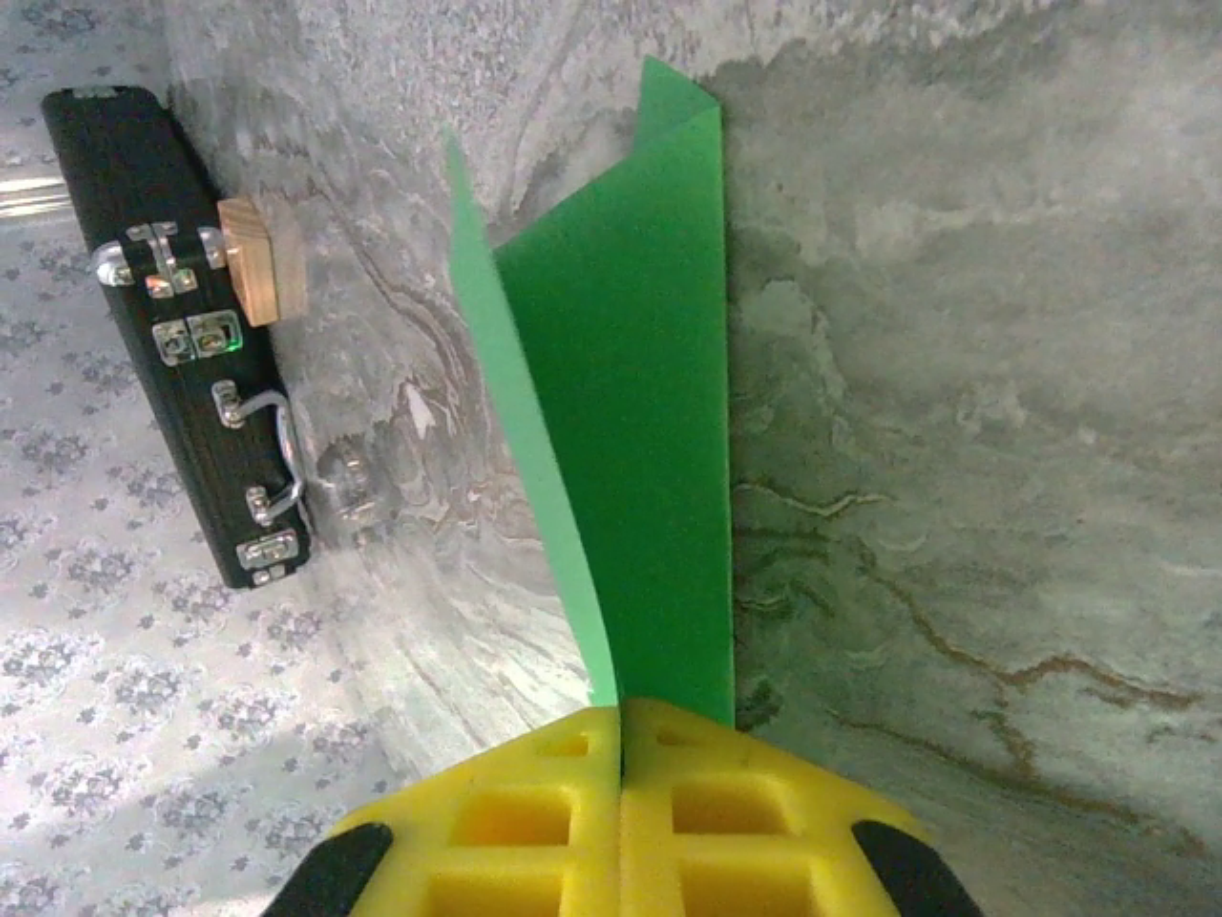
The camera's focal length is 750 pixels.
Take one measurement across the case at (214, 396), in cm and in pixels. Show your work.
Actual size: about 34.2 cm
Edges: (100, 87), (281, 576)
Size in the image = sqrt((281 - 100)^2 + (576 - 87)^2) = 521 px
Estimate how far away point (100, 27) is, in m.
0.568
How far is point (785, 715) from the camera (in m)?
0.123
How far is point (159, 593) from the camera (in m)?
0.676
